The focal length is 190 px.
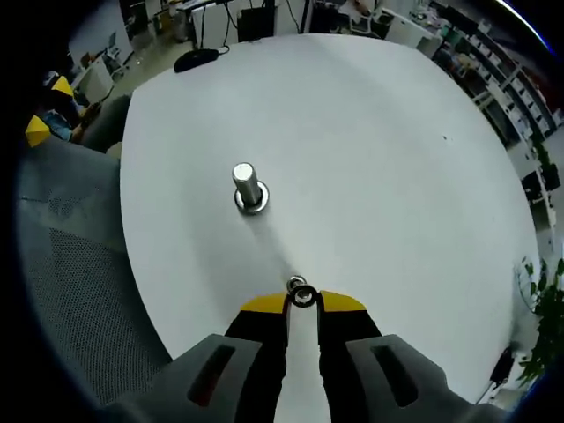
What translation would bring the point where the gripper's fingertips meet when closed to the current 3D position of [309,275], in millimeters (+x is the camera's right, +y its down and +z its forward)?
(3, 11, 57)

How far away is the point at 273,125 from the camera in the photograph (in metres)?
0.24

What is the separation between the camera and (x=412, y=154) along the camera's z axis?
9.91 inches

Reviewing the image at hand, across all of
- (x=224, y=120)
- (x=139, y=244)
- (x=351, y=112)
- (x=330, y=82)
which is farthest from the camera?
(x=330, y=82)

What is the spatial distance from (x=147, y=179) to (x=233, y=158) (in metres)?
0.13

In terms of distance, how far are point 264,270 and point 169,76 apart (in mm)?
478

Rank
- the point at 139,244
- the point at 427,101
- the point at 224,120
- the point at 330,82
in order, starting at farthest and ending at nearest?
the point at 427,101 → the point at 330,82 → the point at 224,120 → the point at 139,244

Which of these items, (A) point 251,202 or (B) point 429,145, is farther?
(B) point 429,145

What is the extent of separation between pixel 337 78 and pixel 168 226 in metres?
0.38

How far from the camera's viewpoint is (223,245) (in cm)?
18.5

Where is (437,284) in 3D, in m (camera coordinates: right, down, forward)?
(0.200, 0.103, 0.192)

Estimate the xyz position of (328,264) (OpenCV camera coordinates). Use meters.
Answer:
(0.034, 0.057, 0.189)

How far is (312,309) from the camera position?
17.3 cm

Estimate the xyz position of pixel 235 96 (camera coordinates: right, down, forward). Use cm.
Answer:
(-10.0, -18.9, 25.3)

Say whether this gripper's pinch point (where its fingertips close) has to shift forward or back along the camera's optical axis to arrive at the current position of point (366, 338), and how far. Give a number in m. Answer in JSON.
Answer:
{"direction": "back", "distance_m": 0.072}

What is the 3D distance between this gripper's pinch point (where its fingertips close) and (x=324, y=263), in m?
0.07

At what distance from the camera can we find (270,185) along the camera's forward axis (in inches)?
8.27

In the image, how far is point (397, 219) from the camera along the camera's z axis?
21.3 cm

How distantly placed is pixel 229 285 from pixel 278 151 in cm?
16.8

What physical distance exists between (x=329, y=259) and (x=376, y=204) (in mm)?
91

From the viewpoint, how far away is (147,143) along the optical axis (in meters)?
0.21

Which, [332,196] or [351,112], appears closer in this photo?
[332,196]

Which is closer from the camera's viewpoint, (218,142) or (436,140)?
(218,142)

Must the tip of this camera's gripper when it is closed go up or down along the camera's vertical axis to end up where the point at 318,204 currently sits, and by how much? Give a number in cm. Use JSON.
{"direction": "up", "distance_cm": 6.3}

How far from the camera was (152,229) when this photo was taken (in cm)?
17.9

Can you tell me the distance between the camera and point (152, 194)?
0.631ft

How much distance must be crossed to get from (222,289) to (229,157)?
6.15 inches
